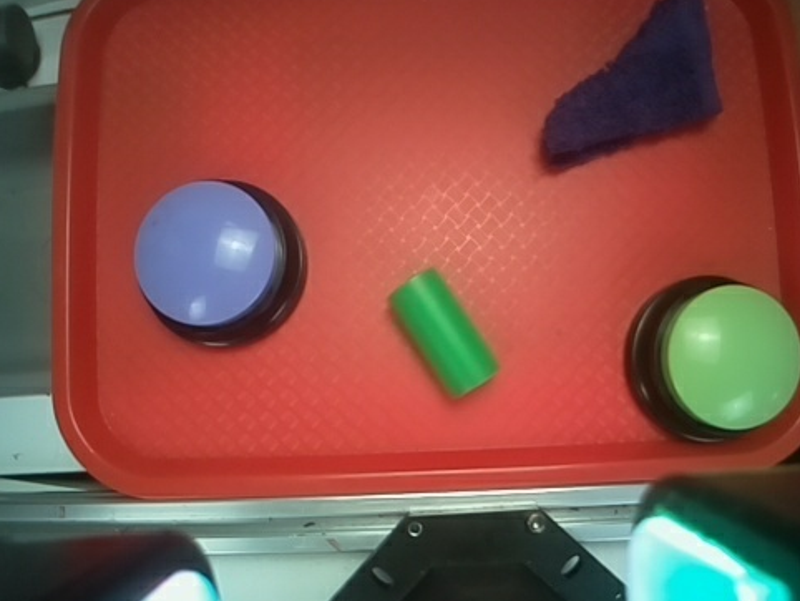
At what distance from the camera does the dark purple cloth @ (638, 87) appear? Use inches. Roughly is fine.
11 in
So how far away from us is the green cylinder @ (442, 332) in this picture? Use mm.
273 mm
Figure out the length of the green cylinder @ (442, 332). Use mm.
65 mm
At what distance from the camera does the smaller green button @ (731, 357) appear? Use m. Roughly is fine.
0.26 m
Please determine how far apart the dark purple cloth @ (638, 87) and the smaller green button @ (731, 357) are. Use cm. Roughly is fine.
15 cm
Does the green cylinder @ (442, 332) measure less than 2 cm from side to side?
no
